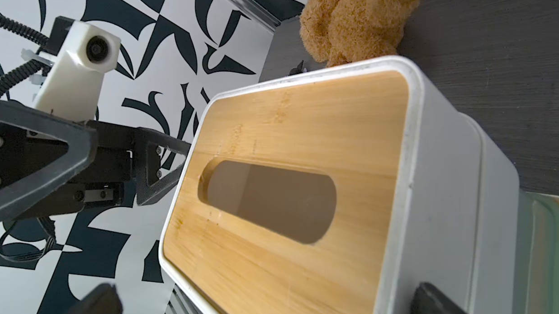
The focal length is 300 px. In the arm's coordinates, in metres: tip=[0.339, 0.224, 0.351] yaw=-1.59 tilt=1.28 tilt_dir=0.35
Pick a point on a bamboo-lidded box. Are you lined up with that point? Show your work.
Bamboo-lidded box: pixel (349, 194)
Where the gripper would land if it went straight down: (322, 306)
Offset right in the picture ≈ 0.017 m
Offset up in the picture ≈ 0.034 m
Picture right, in the arm's axes = (cos(yaw), sin(yaw)) = (cos(-1.59), sin(-1.59)) = (-0.019, -1.000)
Picture up, in the arm's axes = (-sin(yaw), cos(yaw)) = (1.000, -0.019)
Move = offset right × picture right + offset up × picture up = 0.017 × (-0.019, -1.000) + 0.034 × (1.000, -0.019) = (0.034, -0.018) m
New position = tip + move = (0.339, 0.224) + (0.034, -0.018) = (0.373, 0.206) m
Length of the move = √(0.034² + (-0.018)²) = 0.038 m
Lined up (within 0.02 m)? 0.038 ≥ 0.02, so no
